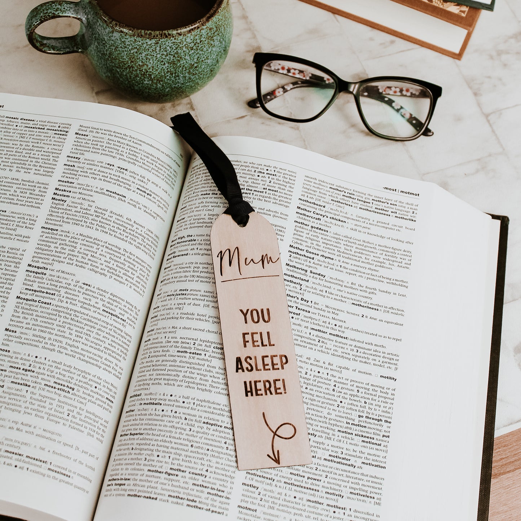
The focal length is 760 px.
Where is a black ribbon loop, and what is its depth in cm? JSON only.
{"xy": [215, 166], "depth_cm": 49.6}
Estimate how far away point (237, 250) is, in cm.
48.0
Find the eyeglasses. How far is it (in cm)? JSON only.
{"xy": [324, 87], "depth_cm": 56.3}
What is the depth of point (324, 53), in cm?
57.7
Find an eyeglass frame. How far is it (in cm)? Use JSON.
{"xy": [341, 88], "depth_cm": 55.2}
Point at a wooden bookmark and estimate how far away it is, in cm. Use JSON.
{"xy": [251, 321], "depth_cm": 46.8}
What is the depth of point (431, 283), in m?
0.49
